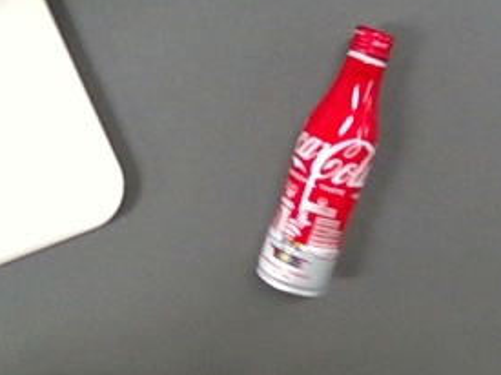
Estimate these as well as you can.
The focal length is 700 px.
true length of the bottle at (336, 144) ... 19 centimeters.
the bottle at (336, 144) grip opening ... 5 centimeters.
